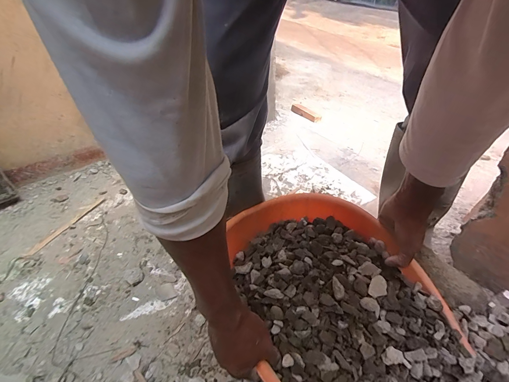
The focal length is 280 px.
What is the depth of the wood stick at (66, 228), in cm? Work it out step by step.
Endpoints: (25, 256), (104, 197)
Actual size ≈ 32.0 cm
Apparent size = sqrt((104 - 25)^2 + (256 - 197)^2) = 99 px
Depth = focal length * actual size / apparent size = 280 * 32.0 / 99 = 90.5 cm
